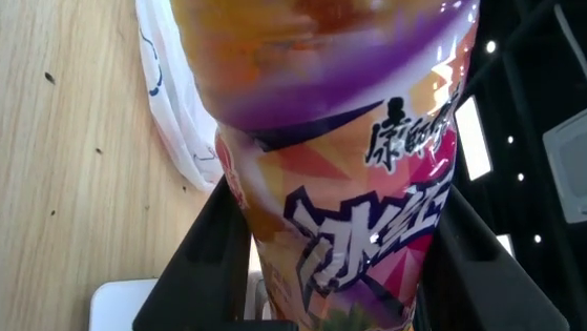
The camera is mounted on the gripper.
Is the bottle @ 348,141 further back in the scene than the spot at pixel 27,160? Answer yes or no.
No.
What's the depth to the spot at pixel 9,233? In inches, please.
4 in.
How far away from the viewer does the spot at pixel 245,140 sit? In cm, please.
7 cm.
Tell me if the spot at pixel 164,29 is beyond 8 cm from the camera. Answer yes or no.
Yes.
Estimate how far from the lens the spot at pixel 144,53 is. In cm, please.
17 cm.
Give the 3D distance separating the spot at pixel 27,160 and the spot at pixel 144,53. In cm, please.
9 cm.
